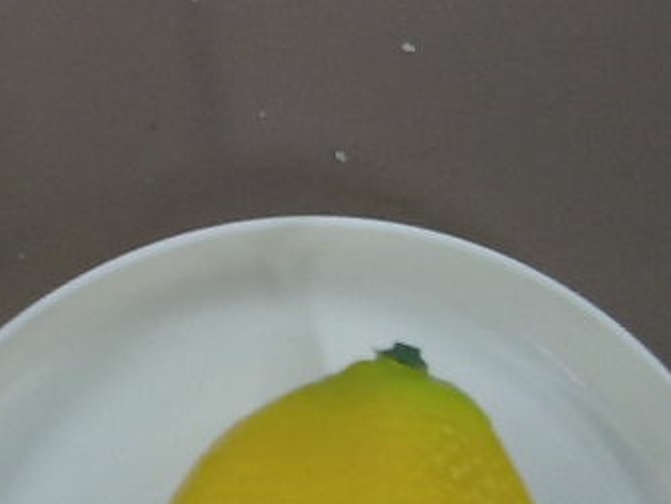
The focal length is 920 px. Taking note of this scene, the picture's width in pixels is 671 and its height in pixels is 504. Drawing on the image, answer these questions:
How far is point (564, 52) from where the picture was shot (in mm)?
205

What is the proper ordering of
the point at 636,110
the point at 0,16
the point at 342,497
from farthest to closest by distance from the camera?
the point at 636,110 > the point at 0,16 > the point at 342,497

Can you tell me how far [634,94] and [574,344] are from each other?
0.057 metres

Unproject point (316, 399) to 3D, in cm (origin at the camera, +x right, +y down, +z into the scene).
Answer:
(-0.4, 2.8, 18.0)

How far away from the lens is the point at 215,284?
185 mm

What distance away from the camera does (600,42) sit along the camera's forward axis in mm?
207

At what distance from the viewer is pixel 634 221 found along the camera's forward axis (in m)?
0.208

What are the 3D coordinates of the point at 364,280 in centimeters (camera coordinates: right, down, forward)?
(0.6, 0.6, 19.0)

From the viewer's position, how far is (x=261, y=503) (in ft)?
0.533

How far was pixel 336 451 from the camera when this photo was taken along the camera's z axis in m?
0.167

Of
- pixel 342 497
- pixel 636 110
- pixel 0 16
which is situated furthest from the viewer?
pixel 636 110

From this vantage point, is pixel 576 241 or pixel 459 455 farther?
pixel 576 241

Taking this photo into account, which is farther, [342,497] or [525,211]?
[525,211]

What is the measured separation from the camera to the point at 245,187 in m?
0.194

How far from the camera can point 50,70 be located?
188 millimetres

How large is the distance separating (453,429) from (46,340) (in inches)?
3.10

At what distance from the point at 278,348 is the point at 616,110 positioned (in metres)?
0.090

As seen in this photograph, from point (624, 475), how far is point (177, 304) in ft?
0.326

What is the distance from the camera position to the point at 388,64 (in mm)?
199

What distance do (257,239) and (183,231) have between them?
20 millimetres

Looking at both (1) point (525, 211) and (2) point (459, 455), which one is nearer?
(2) point (459, 455)

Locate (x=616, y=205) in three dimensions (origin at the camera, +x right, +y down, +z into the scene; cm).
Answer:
(6.1, -1.0, 20.7)

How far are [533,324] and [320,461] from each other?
2.20 inches
